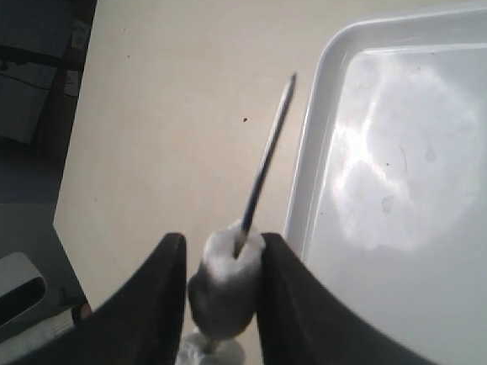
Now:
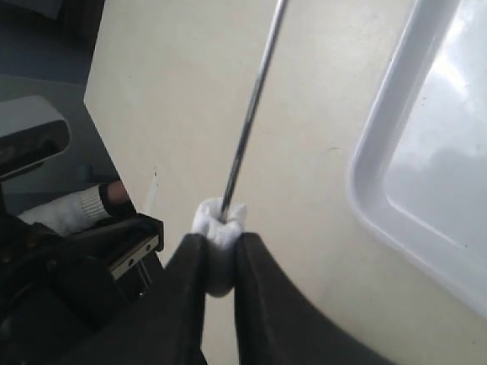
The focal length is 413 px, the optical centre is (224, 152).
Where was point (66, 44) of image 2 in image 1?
[38, 166]
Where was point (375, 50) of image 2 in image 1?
[283, 172]
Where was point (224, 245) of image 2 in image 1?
moved
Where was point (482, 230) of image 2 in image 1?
[376, 323]
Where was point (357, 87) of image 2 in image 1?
[274, 203]
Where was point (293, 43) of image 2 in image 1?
[224, 167]
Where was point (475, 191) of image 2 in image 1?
[366, 289]
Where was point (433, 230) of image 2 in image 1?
hidden
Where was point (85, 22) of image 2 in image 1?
[58, 143]
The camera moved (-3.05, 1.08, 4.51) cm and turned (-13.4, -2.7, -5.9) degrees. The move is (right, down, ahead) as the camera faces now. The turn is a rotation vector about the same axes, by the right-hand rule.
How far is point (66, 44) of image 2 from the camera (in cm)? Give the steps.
Match in image 1: (38, 166)
Lens distortion: small
With the camera's turn undone = (38, 166) rotated by (13.4, 2.7, 5.9) degrees = (61, 51)
Disparity in y = 51 - 44 = 7 px, too small to triangulate
Depth by eye ≈ 163.4 cm
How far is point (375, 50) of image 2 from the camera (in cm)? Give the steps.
Match in image 1: (283, 172)
Lens distortion: small
With the camera's turn undone = (283, 172) rotated by (13.4, 2.7, 5.9) degrees = (307, 82)
Disparity in x = 307 - 375 = -68 px
Pixels from centre = 307 - 224 = 83 px
Depth = (focal length * move right - pixels from centre * move ahead) / disparity = (413 * (-3.05) - 83 * 4.51) / (-68) = (-1259.65 - 374.33) / (-68) = -1633.98 / (-68) = 24.0 cm
